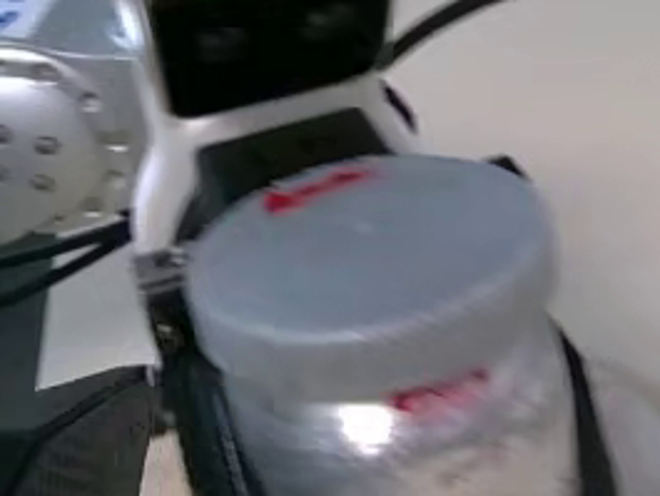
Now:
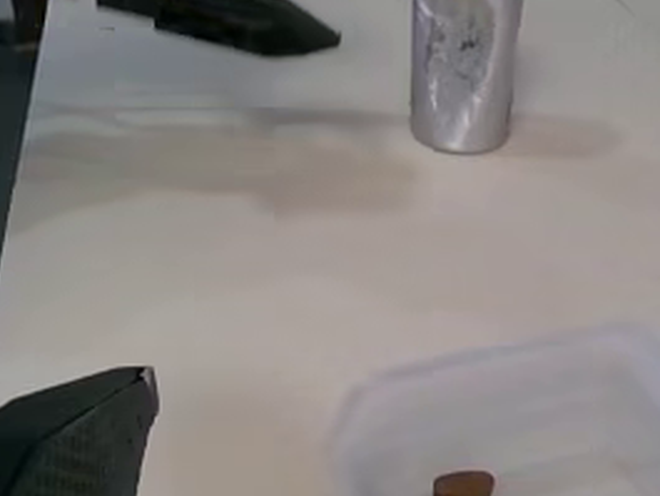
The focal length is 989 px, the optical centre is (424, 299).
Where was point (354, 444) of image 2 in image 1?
out of view
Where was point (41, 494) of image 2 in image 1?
on the gripper
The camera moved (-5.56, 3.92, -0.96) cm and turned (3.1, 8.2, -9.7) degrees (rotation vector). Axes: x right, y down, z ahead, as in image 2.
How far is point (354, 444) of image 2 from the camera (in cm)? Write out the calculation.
Same point in image 1: out of view, so can't triangulate
Depth: about 30.8 cm
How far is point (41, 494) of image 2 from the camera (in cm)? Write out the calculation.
Same point in image 1: it moves with the camera, so can't triangulate
Depth: about 7.3 cm
